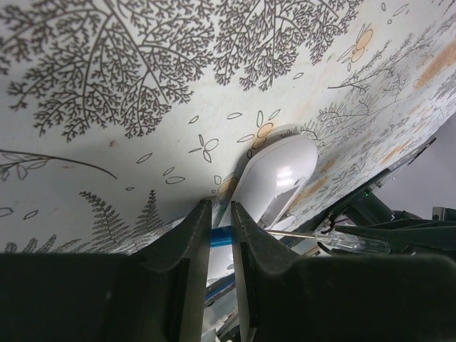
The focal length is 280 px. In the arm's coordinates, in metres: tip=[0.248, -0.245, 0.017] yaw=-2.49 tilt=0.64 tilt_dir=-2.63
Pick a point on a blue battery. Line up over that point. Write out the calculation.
Blue battery: at (221, 237)
Spot straight below the gripper: (213, 199)
Error right in the picture ≈ -0.008 m (measured parallel to the ground, though from here the point appears right of the landing spot)
Error up in the picture ≈ -0.007 m
Picture right, in the arm's axes = (cos(yaw), sin(yaw)) = (cos(-2.49), sin(-2.49)) = (-0.795, -0.606)
Picture up, in the arm's axes = (-sin(yaw), cos(yaw)) = (0.606, -0.795)
Move = error right * picture right + error up * picture up = -0.008 * (-0.795, -0.606) + (-0.007) * (0.606, -0.795) = (0.002, 0.010) m
Goal = tip + move = (0.248, -0.245) + (0.002, 0.010) = (0.250, -0.235) m
Distance to move = sqrt(0.002^2 + 0.010^2) = 0.010 m
Lined up already (within 0.02 m)? 0.010 < 0.02, so yes
